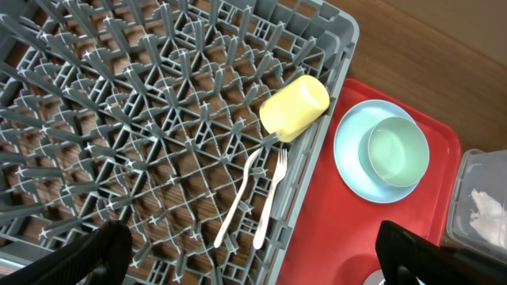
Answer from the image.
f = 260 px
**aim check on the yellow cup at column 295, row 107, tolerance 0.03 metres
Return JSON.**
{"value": false}

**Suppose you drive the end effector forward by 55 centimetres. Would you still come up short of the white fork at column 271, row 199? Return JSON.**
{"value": false}

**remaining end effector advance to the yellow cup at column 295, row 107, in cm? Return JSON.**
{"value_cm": 26.7}

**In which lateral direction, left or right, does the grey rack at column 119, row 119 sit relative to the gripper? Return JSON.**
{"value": "left"}

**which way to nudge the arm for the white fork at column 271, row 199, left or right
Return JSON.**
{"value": "right"}

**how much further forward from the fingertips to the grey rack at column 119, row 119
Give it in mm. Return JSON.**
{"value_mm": 270}

